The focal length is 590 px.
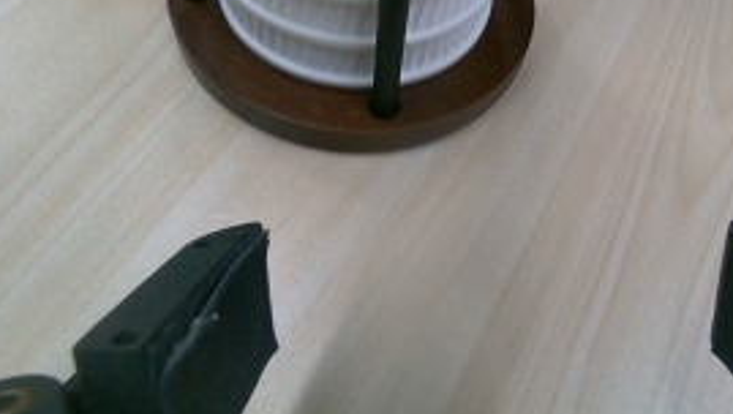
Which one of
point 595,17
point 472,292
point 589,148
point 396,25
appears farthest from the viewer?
point 595,17

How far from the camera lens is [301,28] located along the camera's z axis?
14.0 centimetres

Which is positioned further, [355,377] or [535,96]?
[535,96]

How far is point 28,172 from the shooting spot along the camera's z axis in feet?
0.51

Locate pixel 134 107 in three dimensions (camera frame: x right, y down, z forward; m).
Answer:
(-0.061, -0.026, 0.165)

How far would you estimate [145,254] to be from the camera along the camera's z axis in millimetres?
146

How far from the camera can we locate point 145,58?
0.17 meters

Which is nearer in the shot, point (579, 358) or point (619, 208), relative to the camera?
point (579, 358)

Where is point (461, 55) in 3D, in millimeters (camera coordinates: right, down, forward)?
(27, -42, 162)

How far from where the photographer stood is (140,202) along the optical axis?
15.2 cm

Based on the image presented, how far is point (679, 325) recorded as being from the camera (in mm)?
146

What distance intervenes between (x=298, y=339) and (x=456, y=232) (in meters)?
0.05

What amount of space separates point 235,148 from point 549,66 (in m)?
0.10

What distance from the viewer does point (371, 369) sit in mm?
136

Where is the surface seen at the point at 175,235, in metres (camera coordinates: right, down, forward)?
(-0.045, 0.007, 0.149)

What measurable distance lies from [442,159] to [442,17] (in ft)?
0.13

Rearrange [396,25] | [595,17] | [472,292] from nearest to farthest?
[396,25] → [472,292] → [595,17]

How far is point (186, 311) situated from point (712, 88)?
18.3 centimetres

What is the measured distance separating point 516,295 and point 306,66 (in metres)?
0.08

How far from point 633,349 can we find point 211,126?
125 millimetres

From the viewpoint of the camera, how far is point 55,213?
0.15m

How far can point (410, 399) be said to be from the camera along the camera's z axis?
133 millimetres

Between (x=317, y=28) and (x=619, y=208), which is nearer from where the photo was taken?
(x=317, y=28)
